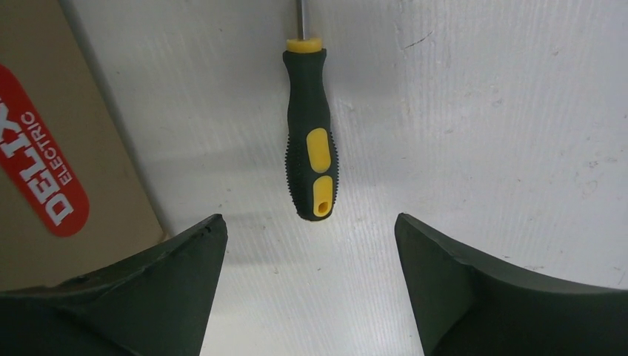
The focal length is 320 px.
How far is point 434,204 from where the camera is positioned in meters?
0.212

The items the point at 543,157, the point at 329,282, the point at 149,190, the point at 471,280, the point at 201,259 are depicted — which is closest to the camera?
the point at 471,280

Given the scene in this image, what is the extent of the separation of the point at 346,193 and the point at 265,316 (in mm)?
167

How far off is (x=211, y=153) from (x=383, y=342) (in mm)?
253

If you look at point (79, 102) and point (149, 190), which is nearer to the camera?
point (79, 102)

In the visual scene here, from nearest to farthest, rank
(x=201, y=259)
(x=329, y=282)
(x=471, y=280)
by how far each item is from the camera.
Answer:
(x=471, y=280)
(x=201, y=259)
(x=329, y=282)

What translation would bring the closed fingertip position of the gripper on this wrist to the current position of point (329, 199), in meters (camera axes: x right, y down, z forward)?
(0.009, -0.006, 0.033)

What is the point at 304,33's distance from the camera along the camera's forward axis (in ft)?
0.503

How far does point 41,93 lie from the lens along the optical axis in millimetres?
133

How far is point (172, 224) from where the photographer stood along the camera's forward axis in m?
0.237

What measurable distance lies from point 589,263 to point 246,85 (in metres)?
0.273

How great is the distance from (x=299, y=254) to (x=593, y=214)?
0.666ft

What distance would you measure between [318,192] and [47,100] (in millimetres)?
131

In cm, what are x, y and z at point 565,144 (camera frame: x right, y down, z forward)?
(14.3, -2.0, 18.1)

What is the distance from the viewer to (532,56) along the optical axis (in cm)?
15.5

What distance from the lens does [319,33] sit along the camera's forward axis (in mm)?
156

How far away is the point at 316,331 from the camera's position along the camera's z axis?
313mm

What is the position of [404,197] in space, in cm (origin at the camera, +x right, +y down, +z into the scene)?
(5.9, 1.2, 21.0)

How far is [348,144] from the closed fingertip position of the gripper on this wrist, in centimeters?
6.0

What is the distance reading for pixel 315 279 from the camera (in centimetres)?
26.5

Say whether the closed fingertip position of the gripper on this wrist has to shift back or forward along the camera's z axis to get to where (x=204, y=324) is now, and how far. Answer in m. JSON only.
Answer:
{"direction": "back", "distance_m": 0.035}

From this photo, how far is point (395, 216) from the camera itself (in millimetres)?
220

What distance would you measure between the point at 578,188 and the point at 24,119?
0.951 feet

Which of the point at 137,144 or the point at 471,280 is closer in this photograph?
the point at 471,280

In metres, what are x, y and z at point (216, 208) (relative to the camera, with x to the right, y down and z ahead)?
(-0.070, 0.021, 0.226)

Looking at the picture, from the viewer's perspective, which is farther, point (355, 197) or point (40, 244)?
point (355, 197)

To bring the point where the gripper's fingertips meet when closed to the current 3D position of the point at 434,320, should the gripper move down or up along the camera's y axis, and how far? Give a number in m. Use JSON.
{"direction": "down", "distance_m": 0.027}
